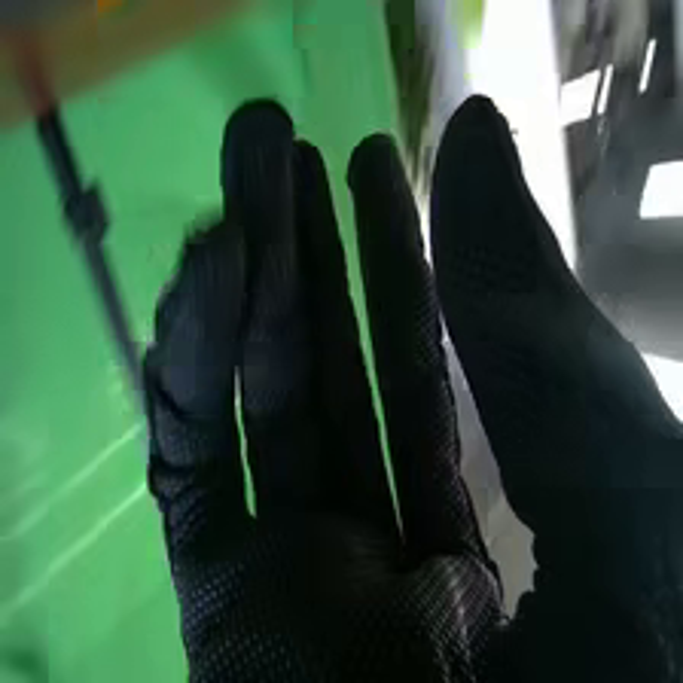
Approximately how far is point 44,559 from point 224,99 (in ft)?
3.17

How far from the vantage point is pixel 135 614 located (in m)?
1.18

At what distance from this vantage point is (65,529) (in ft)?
3.50

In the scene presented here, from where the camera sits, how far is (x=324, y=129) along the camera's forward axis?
122.4 cm

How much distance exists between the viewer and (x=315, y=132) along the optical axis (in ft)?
4.01

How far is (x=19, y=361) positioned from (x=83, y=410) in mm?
173

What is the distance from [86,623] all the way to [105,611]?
0.05 metres

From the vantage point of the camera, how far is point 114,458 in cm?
111.6

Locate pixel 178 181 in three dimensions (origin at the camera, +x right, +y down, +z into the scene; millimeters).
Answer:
(-522, -278, 1075)

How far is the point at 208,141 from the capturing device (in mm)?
1075

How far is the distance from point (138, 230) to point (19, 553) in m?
0.64

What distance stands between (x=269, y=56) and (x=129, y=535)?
100.9cm

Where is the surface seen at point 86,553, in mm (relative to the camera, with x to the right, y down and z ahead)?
(-829, 388, 1097)

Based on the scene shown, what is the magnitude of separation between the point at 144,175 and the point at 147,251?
133 mm

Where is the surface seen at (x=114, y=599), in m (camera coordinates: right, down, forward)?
(-0.770, 0.489, 1.140)

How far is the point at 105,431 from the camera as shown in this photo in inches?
43.29

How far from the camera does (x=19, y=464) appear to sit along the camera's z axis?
1006mm

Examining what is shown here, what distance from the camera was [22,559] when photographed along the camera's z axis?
3.341 ft
